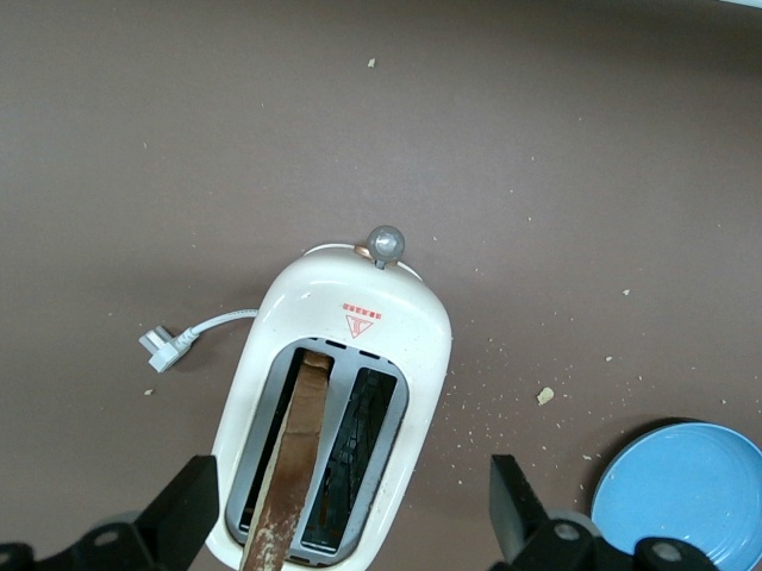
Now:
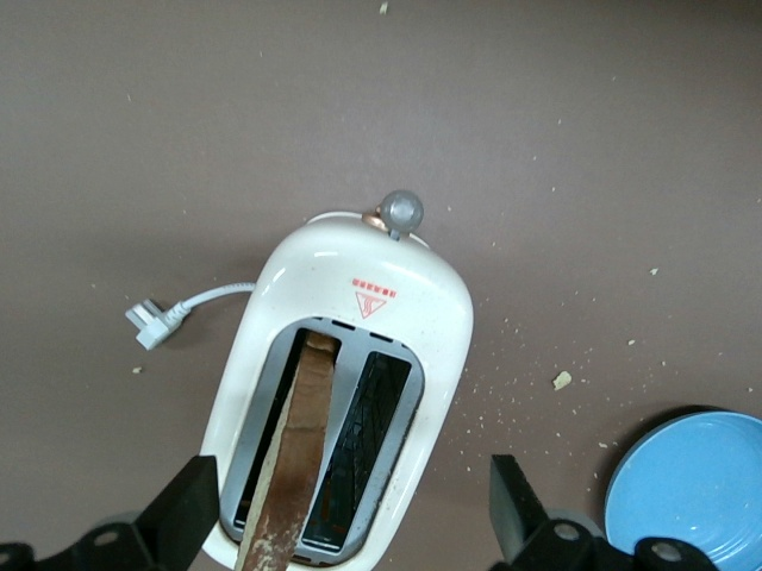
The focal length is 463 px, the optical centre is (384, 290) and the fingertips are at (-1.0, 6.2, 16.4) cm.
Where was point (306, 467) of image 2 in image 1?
[302, 465]
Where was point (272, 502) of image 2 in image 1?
[272, 495]
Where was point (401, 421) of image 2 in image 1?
[389, 430]
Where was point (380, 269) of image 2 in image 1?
[367, 294]
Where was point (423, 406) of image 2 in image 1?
[408, 416]
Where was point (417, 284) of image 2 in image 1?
[399, 308]
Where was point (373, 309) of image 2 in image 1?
[361, 330]
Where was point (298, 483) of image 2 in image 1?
[295, 479]
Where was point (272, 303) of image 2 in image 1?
[273, 326]
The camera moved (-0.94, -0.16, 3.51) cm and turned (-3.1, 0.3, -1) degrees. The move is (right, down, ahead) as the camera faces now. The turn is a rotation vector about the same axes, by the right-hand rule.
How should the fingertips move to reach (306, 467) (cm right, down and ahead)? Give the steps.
Match in image 1: (302, 465)
Lens distortion: small
With the camera's turn undone = (302, 465) rotated by (3.1, -0.3, 1) degrees = (298, 436)
Parallax in y = 436 − 467 = -31 px
Pixels from centre = 436 − 290 = 146 px
Depth = (focal length × move down − pixels from centre × move ahead) / parallax = (463 × (-0.16) − 146 × 3.51) / (-31) = (-74.08 − 512.46) / (-31) = -586.54 / (-31) = 18.9 cm
Right of the camera = (x − centre x) × depth / focal length = (306 − 384) × 18.9 / 463 = -3.2 cm
Down from the camera = (y − centre y) × depth / focal length = (467 − 290) × 18.9 / 463 = 7.2 cm
Offset = (right, down, depth) − fingertips = (-3.2, 7.2, 18.9) − (-1.0, 6.2, 16.4) = (-2.2, 1.0, 2.5) cm
Between the fingers? no
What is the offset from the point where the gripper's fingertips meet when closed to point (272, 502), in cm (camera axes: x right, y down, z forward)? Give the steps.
Match in image 1: (272, 495)
Lens distortion: small
With the camera's turn undone = (272, 495) rotated by (3.1, -0.3, 1) degrees = (269, 464)
Parallax in y = 464 − 502 = -38 px
Pixels from centre = 464 − 290 = 174 px
Depth = (focal length × move down − pixels from centre × move ahead) / parallax = (463 × (-0.16) − 174 × 3.51) / (-38) = (-74.08 − 610.74) / (-38) = -684.82 / (-38) = 18.0 cm
Right of the camera = (x − centre x) × depth / focal length = (272 − 384) × 18.0 / 463 = -4.4 cm
Down from the camera = (y − centre y) × depth / focal length = (502 − 290) × 18.0 / 463 = 8.2 cm
Offset = (right, down, depth) − fingertips = (-4.4, 8.2, 18.0) − (-1.0, 6.2, 16.4) = (-3.4, 2.0, 1.6) cm
Between the fingers? no
